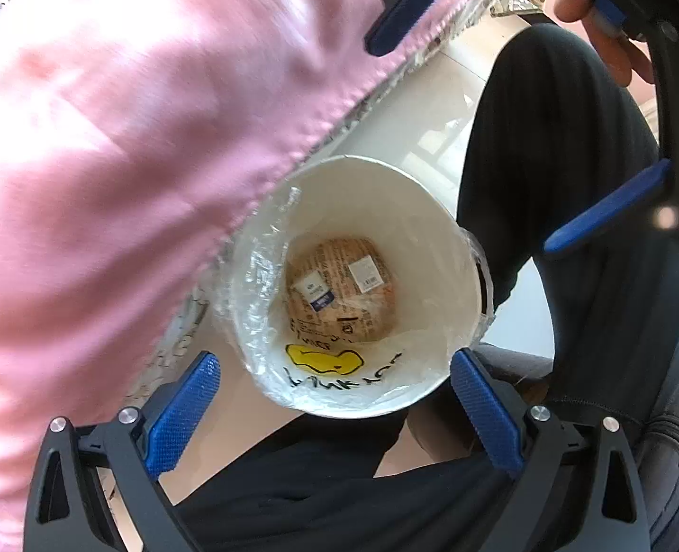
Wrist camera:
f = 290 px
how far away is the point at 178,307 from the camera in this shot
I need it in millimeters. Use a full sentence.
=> The point at 178,307 lies at roughly 141 mm from the camera.
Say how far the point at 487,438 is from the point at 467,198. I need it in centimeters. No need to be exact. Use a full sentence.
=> The segment joining the point at 487,438 and the point at 467,198 has a length of 30 cm.
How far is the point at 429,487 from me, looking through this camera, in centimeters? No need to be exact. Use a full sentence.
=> Measured from the camera, the point at 429,487 is 18 cm away.
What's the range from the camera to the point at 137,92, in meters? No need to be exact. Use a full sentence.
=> In camera coordinates, the point at 137,92 has a depth of 0.06 m.
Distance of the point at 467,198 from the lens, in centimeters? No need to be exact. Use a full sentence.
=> The camera sees the point at 467,198 at a depth of 31 cm.
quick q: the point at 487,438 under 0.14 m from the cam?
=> yes
